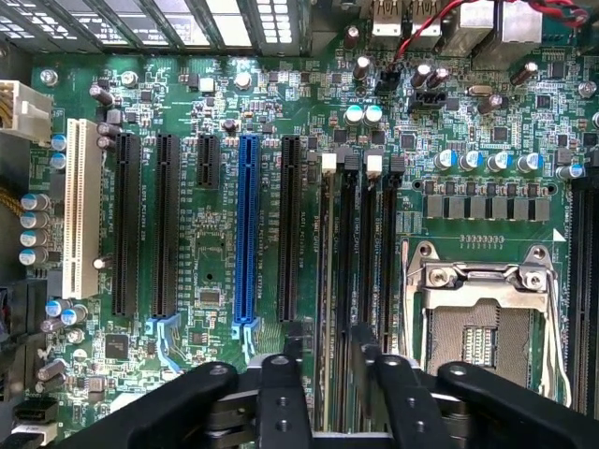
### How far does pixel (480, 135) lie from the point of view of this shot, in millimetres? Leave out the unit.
182

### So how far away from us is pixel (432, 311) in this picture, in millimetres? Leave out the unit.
179

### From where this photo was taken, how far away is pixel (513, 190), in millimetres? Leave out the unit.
181

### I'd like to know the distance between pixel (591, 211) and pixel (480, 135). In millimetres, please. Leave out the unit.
64

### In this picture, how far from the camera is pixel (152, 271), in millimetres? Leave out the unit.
181

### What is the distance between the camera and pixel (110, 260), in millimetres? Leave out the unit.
181

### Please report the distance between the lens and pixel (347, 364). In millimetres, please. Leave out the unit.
181

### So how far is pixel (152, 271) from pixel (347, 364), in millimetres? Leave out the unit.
107

